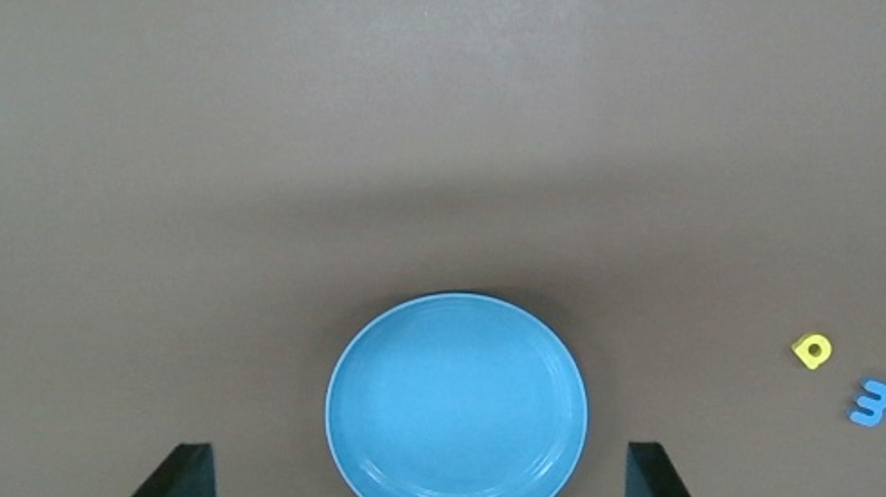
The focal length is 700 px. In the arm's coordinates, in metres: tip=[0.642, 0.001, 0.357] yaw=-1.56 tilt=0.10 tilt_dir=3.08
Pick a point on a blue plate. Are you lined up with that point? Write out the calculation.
Blue plate: at (454, 404)
Spot straight below the gripper: (456, 188)
Error right in the picture ≈ -0.005 m
Error up in the picture ≈ -0.169 m
Picture right, in the arm's axes = (cos(yaw), sin(yaw)) = (cos(-1.56), sin(-1.56)) = (0.011, -1.000)
Picture up, in the arm's axes = (-sin(yaw), cos(yaw)) = (1.000, 0.011)
Move = error right × picture right + error up × picture up = -0.005 × (0.011, -1.000) + (-0.169) × (1.000, 0.011) = (-0.169, 0.003) m
New position = tip + move = (0.642, 0.001) + (-0.169, 0.003) = (0.473, 0.004) m
Length of the move = √((-0.169)² + 0.003²) = 0.169 m
Lined up (within 0.02 m)? 0.169 ≥ 0.02, so no
